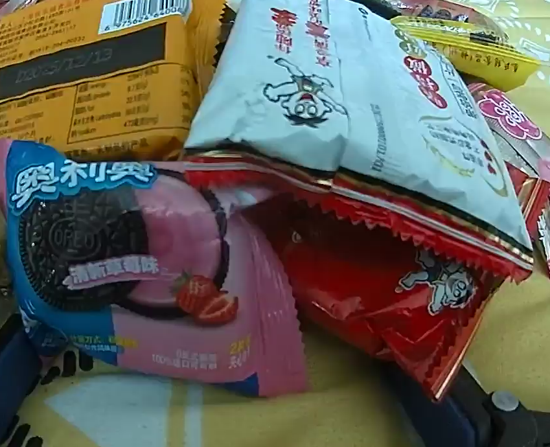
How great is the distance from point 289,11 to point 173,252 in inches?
2.86

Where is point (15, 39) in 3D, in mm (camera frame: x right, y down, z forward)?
(-86, -63, 104)

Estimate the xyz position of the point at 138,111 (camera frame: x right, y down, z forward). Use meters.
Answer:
(-0.033, -0.027, 0.091)

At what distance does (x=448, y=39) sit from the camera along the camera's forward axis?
0.155 metres

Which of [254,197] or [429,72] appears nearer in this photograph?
[254,197]

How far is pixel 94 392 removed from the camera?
0.080 metres

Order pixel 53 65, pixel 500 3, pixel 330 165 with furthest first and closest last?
pixel 500 3, pixel 53 65, pixel 330 165

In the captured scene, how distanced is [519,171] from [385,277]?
68mm

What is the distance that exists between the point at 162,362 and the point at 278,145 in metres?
0.052

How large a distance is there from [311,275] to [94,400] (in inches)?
2.29

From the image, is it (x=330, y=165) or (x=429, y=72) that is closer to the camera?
(x=330, y=165)

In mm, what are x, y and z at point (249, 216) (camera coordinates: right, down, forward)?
(-5, -2, 82)

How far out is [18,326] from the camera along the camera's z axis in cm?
8.1

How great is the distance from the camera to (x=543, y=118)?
0.181m

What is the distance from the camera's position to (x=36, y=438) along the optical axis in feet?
0.227

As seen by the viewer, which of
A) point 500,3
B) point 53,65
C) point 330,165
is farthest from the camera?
point 500,3

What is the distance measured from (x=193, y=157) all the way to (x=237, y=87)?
0.018 m

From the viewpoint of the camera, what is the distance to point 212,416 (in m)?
0.079

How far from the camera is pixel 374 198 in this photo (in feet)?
0.239

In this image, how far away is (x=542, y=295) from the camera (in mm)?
106

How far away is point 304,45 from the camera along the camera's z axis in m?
0.089

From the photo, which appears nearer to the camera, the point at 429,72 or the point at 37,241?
the point at 37,241

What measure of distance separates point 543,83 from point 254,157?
24.2 cm
